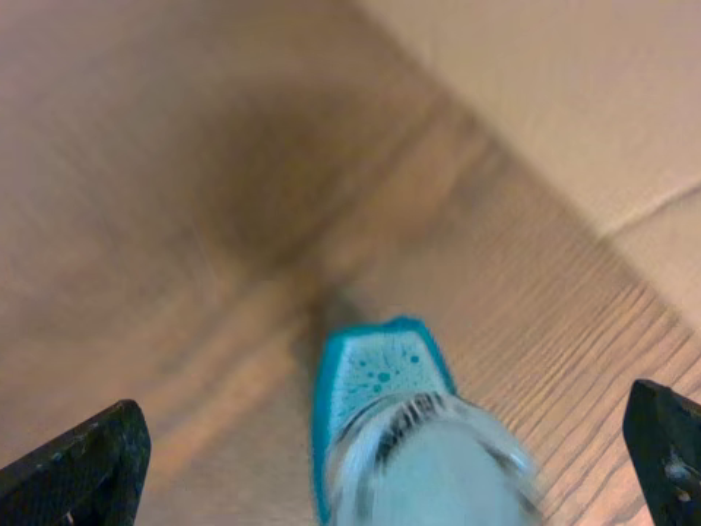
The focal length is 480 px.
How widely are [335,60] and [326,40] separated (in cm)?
1.6

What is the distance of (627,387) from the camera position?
252mm

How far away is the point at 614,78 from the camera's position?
0.204 meters

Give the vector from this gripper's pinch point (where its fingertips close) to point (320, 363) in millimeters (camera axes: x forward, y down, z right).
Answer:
(137, 14, -19)

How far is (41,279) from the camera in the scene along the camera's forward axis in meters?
0.250

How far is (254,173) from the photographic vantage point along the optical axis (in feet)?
0.903

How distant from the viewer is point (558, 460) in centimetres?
24.0

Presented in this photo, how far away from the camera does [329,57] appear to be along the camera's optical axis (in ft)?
0.990

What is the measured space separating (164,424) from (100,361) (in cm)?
4.5

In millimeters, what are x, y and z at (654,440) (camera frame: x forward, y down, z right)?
(78, 30, 52)

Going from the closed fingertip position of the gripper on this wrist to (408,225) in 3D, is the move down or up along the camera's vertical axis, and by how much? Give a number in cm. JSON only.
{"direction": "up", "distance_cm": 5.6}

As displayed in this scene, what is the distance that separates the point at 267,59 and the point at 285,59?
0.011m

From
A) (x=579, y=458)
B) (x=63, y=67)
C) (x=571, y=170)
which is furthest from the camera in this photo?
(x=63, y=67)

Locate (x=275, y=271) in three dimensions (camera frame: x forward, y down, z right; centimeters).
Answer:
(25.9, 0.4, -4.0)

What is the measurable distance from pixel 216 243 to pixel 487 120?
0.178m

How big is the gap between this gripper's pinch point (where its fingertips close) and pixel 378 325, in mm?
157

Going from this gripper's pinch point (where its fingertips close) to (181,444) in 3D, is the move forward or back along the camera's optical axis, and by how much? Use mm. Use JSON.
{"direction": "forward", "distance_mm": 137}

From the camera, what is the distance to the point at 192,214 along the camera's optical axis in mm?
266

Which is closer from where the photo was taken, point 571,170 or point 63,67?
point 571,170

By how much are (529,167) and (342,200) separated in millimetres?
117

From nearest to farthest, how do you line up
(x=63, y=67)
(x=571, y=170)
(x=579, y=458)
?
1. (x=579, y=458)
2. (x=571, y=170)
3. (x=63, y=67)

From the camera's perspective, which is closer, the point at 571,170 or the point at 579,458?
the point at 579,458

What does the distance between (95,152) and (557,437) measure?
11.66 inches

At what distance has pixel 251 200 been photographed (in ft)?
0.888

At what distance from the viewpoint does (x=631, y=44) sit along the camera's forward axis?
0.188 m

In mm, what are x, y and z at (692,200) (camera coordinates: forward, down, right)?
(212, -29, 160)
